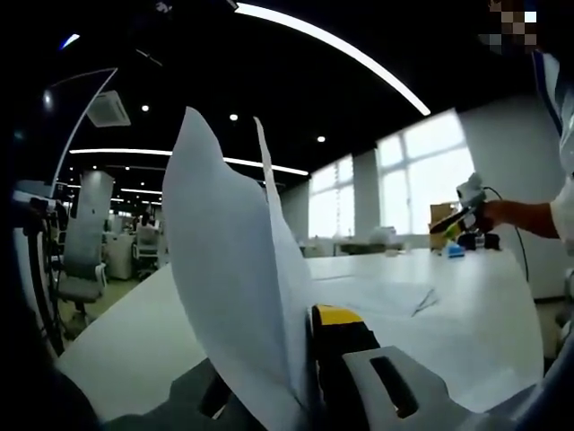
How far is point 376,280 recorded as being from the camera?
0.521m

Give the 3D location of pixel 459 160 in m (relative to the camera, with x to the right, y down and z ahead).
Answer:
(2.133, -0.765, 1.867)

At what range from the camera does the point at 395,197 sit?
2.885m

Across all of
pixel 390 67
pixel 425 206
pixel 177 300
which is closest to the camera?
pixel 177 300

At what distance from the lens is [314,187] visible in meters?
5.111

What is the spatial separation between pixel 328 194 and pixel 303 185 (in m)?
1.323

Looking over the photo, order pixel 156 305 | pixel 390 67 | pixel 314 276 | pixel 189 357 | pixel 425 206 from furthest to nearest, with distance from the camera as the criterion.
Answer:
pixel 425 206
pixel 390 67
pixel 314 276
pixel 156 305
pixel 189 357

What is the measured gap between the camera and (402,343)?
16.4 centimetres

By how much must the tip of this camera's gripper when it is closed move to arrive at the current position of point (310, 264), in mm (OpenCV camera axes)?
(33, 191, 800)

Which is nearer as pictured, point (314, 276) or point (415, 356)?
point (415, 356)

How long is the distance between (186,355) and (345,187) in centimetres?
410.8

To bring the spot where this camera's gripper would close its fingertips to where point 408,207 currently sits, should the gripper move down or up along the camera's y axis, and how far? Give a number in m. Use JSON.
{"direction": "up", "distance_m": 0.177}

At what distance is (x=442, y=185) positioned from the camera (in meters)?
2.141

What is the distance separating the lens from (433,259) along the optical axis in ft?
2.840

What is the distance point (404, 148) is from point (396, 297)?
3.109m

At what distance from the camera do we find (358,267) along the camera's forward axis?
834 mm

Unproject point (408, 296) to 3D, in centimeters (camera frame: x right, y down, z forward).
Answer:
(22.2, 17.2, 33.4)

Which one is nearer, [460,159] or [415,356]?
[415,356]

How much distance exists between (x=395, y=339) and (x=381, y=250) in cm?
259.8

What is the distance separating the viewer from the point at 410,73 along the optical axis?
5.834 feet

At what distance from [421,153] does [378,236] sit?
1.509m

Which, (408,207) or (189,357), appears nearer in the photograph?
(189,357)

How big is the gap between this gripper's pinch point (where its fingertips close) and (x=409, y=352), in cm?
15.3

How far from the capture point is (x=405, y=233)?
104.81 inches

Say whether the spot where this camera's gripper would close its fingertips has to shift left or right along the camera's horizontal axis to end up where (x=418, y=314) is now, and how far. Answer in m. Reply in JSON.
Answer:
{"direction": "right", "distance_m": 0.188}

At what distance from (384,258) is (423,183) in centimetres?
193.4

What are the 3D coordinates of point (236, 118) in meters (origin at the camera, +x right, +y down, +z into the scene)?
(-1.019, -1.456, 2.417)
